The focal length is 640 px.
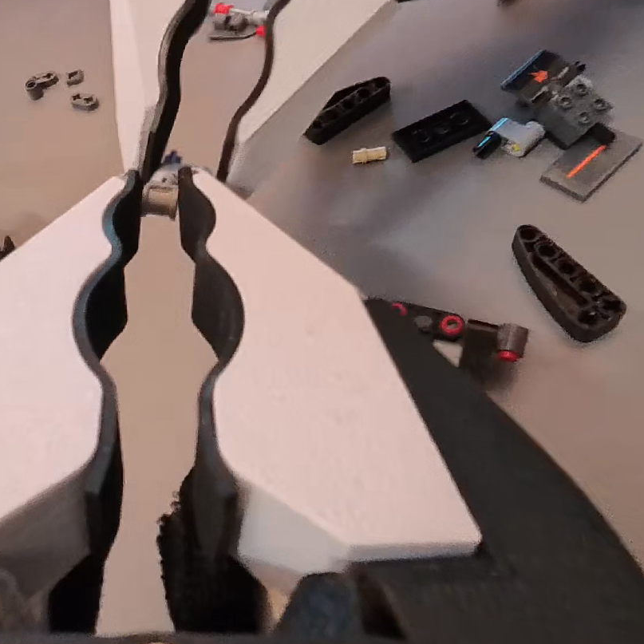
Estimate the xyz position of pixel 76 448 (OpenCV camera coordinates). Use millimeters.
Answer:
(-28, 14, 70)

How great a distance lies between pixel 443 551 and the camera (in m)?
0.071

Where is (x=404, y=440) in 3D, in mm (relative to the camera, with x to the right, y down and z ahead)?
(8, 13, 80)

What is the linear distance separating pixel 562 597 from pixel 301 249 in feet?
0.191

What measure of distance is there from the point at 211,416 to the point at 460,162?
202 millimetres

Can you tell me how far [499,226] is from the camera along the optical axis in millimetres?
241

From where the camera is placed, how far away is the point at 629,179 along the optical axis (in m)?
0.246

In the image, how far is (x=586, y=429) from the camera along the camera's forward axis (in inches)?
8.16

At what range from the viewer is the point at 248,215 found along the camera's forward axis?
11.4 cm

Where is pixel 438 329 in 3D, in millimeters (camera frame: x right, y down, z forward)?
(32, 1, 208)

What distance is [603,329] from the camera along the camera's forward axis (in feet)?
0.706

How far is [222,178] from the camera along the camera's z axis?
0.148 meters

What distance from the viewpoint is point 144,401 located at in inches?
8.54

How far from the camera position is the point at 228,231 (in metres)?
0.109
